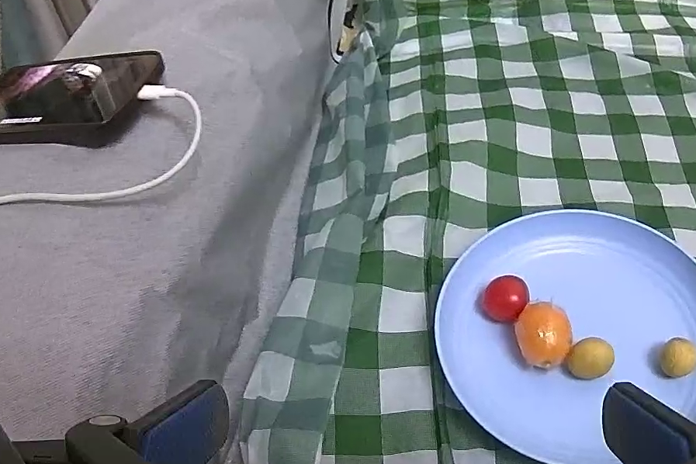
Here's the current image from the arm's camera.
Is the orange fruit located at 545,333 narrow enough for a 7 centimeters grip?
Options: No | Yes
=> Yes
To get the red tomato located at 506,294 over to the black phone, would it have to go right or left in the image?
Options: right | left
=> left
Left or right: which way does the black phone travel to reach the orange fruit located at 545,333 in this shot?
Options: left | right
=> right
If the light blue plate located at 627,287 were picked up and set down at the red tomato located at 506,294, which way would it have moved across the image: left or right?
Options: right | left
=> left
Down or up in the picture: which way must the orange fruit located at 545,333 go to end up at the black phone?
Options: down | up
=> up
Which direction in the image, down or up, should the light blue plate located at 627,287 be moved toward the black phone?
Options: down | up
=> up
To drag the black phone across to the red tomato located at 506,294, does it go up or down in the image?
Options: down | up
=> down
